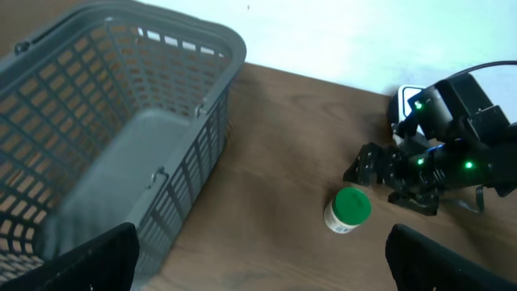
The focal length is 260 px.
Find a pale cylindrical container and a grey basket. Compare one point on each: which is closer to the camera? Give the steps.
Pale cylindrical container: pixel (347, 211), depth: about 46.8 cm
Grey basket: pixel (115, 79), depth: about 52.4 cm
Comparison: 46.8 < 52.4
Closer: pale cylindrical container
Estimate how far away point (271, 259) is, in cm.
49.4
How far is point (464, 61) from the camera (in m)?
0.611
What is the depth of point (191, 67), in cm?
48.5
